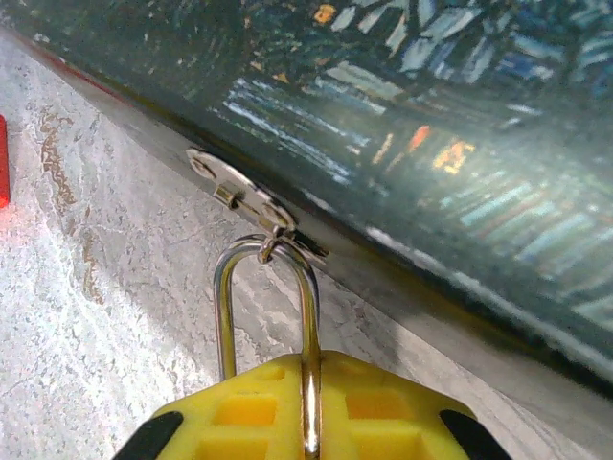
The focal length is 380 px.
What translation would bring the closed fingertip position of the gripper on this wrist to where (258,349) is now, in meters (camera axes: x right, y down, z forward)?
(-0.018, 0.006, 0.036)

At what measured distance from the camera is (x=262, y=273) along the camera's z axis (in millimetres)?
138

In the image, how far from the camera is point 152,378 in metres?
0.135

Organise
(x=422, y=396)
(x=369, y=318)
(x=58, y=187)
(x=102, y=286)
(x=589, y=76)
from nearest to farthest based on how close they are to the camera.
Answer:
(x=589, y=76) < (x=422, y=396) < (x=369, y=318) < (x=102, y=286) < (x=58, y=187)

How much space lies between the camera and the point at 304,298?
0.269ft

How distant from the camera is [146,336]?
0.464 feet

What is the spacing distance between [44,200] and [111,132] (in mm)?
46

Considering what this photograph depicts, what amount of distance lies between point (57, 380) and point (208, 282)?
71mm

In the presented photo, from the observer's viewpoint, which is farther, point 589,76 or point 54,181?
point 54,181

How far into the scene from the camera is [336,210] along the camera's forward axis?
0.158 feet

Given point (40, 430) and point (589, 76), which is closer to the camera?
point (589, 76)

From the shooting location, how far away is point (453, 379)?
0.111 m

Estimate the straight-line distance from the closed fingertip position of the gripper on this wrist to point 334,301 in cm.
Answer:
3.7

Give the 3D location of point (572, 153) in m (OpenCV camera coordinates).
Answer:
(0.029, -0.008, 0.040)

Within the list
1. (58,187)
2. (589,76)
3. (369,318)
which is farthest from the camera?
(58,187)

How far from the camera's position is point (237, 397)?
0.233 feet

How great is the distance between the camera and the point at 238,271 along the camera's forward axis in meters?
0.141

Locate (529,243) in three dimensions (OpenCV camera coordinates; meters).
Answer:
(0.023, 0.002, 0.039)

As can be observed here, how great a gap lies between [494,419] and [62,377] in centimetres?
15.3

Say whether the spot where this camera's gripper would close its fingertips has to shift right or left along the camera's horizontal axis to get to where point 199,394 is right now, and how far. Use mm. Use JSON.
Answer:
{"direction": "left", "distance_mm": 22}

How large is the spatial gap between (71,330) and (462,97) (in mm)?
166

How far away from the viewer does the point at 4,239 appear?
17.8 centimetres

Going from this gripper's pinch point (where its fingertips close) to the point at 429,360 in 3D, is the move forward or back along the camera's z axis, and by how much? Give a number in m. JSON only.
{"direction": "forward", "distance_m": 0.020}

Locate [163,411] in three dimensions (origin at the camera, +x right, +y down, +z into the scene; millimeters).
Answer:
(-25, 32, 65)

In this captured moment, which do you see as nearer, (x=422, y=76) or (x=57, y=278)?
(x=422, y=76)

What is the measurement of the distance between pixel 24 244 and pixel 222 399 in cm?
15.9

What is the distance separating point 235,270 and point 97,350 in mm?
63
